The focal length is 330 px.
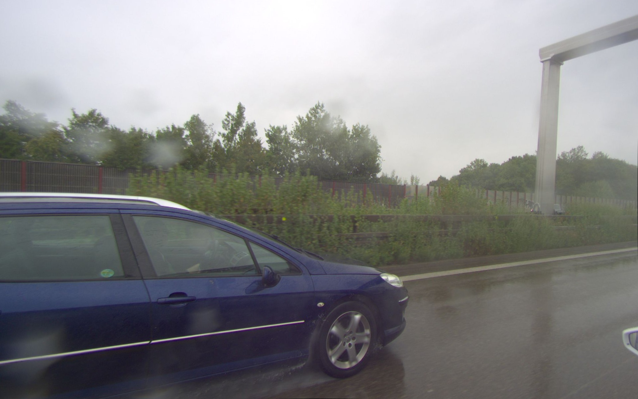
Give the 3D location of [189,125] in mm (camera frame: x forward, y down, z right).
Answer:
(30670, -6922, -12335)

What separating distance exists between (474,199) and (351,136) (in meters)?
27.4

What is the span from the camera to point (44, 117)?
990 inches

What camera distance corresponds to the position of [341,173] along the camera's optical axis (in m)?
36.1

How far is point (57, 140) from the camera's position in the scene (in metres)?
22.7

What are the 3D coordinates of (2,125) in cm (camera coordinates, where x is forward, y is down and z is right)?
(2329, -520, -2272)

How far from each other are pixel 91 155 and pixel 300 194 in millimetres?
23280

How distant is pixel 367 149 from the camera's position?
3625cm

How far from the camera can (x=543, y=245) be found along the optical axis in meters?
11.4

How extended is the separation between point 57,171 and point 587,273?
2971 centimetres

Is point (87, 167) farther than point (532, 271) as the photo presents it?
Yes

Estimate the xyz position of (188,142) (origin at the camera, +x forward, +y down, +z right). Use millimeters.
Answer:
(28619, -4972, -11654)

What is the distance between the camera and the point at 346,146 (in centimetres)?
3466

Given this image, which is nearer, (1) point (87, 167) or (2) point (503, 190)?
(2) point (503, 190)

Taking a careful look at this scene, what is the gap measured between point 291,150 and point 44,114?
20193mm

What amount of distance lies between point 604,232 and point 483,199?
7481mm

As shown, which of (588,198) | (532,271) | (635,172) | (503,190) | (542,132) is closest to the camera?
(532,271)

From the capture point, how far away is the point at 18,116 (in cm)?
2442

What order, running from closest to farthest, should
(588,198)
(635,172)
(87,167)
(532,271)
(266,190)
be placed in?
(266,190)
(532,271)
(588,198)
(87,167)
(635,172)

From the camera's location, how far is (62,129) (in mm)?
24753

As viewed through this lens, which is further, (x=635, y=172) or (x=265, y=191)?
(x=635, y=172)

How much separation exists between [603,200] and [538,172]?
193 inches

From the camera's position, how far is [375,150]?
125 ft
